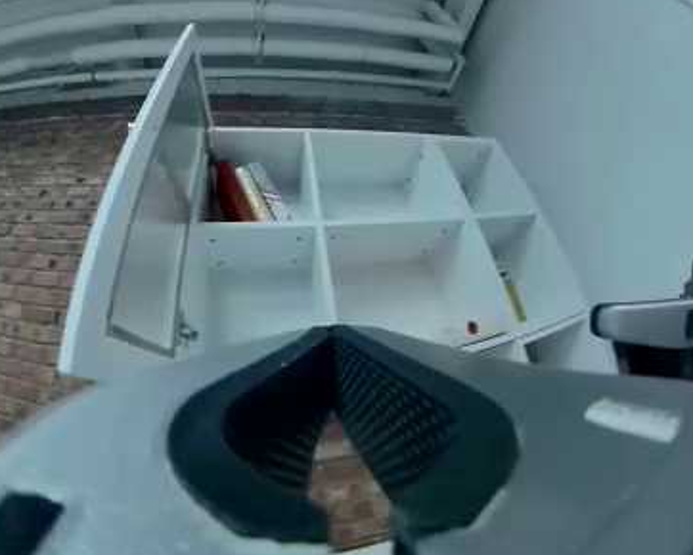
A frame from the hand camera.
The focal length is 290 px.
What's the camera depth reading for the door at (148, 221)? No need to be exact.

The door at (148, 221) sits about 13 in away.

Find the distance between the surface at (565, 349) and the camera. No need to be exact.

Around 34 in.

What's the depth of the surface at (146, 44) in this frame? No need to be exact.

Roughly 32 in.

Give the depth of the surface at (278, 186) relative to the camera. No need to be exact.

36 in from the camera.

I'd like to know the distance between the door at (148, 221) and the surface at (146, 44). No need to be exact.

About 47 in, straight-line.

